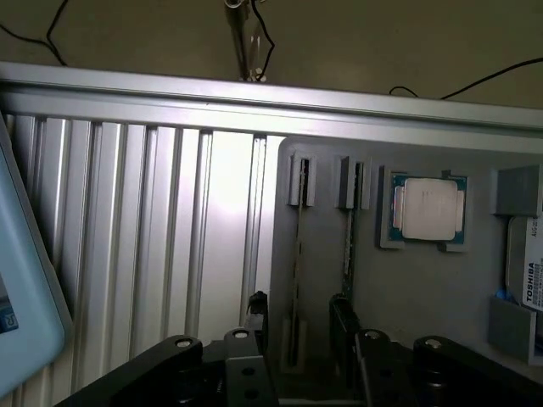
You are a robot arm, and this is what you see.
**depth of point 193,156**
Seen from the camera, point 193,156 lies at a depth of 9.7 inches.

**Need depth of the grey parts holder at 407,288 from the camera.**
The distance between the lens and the grey parts holder at 407,288 is 9.4 inches.

**distance camera the label at 530,271**
The label at 530,271 lies at roughly 8.4 inches from the camera.

